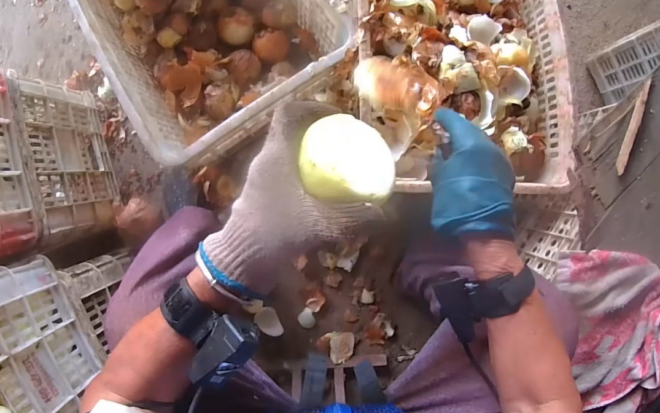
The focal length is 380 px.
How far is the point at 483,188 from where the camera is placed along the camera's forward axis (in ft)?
1.056

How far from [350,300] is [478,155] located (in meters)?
0.524

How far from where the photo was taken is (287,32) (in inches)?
28.13

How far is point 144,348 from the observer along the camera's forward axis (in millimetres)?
273

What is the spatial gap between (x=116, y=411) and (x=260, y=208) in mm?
198

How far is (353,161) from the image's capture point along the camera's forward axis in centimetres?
26.8

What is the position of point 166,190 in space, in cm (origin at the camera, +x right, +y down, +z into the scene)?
(-33.6, -3.5, 72.8)

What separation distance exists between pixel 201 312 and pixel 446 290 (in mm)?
222

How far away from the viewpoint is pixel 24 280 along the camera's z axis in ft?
1.325

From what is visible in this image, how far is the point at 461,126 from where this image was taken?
34.6 centimetres

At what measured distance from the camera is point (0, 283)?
0.351m

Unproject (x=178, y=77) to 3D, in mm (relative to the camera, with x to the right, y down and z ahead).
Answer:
(-280, -245, 641)

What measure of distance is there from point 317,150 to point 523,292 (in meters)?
0.219

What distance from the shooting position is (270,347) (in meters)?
0.809

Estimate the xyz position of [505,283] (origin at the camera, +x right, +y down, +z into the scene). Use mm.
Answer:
(158, 67, 307)

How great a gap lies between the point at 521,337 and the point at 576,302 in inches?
7.95

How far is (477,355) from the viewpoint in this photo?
35.6cm
